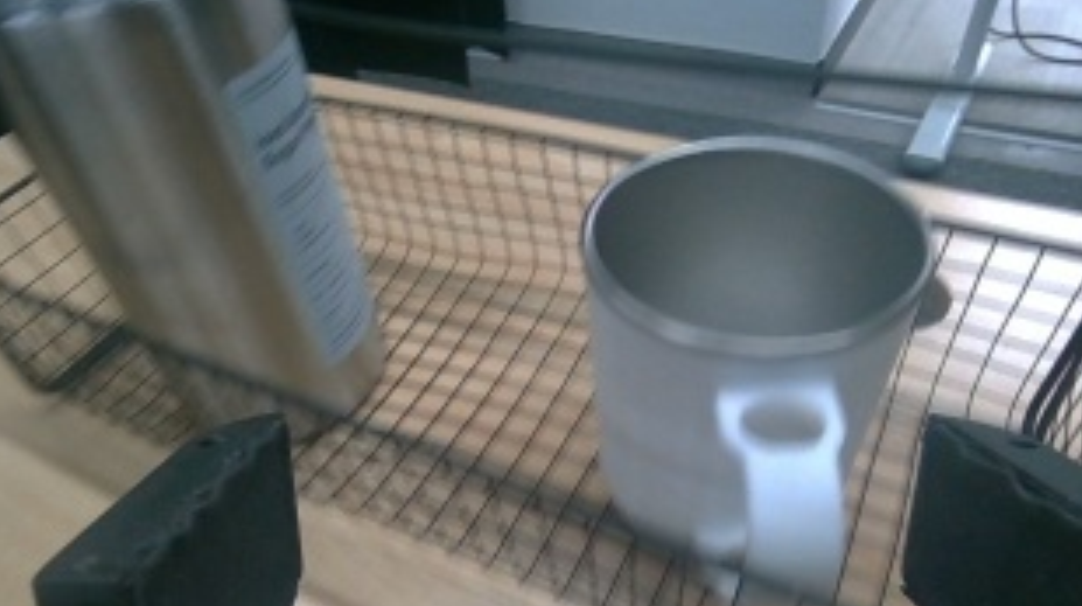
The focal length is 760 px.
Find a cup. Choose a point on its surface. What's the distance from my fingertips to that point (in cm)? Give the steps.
Where the fingertips would meet: at (594, 453), depth ~ 11.2 cm
Cup: at (754, 243), depth ~ 23.2 cm
Ahead = object depth - fingertip depth = 23.2 - 11.2 = 12.0 cm
Right of the fingertips ~ 5.8 cm
Down from the fingertips ~ -5.7 cm
Total distance = sqrt(ahead**2 + right**2 + down**2) = sqrt(12.0**2 + 5.8**2 + (-5.7)**2) = 14.5 cm
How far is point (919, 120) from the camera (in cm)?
151.1
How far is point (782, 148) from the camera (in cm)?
21.6
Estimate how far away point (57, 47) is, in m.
0.190
